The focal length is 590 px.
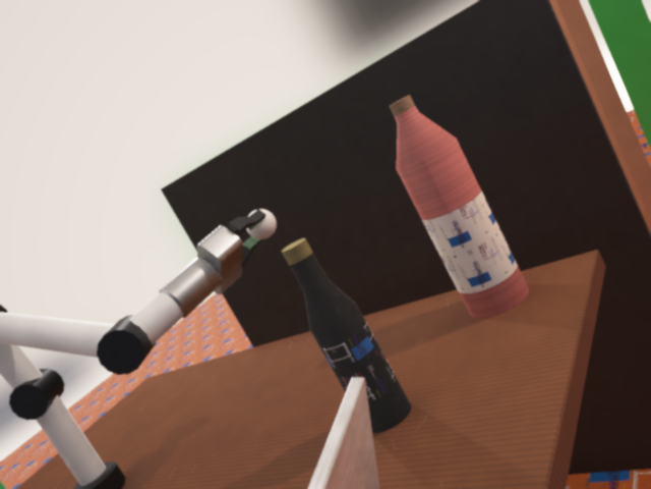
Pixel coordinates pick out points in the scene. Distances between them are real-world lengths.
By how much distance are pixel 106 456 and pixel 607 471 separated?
111.3 centimetres

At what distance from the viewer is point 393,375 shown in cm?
67.3

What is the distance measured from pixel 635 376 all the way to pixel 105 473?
1059 millimetres

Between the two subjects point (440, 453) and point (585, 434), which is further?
point (585, 434)

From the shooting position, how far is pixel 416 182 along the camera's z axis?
0.769 m

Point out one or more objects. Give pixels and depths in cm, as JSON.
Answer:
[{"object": "bottle", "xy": [347, 339], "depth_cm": 64.3}, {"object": "ball", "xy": [263, 226], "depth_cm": 82.0}]

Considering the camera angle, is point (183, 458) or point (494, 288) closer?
point (494, 288)

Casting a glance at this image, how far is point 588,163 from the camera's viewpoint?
3.700 ft

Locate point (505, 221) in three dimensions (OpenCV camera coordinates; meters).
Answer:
(0.380, -0.048, 1.251)

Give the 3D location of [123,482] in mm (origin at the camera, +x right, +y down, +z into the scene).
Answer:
(-307, 361, 899)

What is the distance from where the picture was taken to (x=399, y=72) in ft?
4.019

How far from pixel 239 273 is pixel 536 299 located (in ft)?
1.313

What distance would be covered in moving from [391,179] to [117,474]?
31.74 inches

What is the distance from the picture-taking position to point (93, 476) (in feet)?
2.886

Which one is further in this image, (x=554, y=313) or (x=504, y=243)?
(x=504, y=243)

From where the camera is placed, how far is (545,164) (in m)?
1.165

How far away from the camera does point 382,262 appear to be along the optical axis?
56.51 inches

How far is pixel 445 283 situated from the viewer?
138.0cm
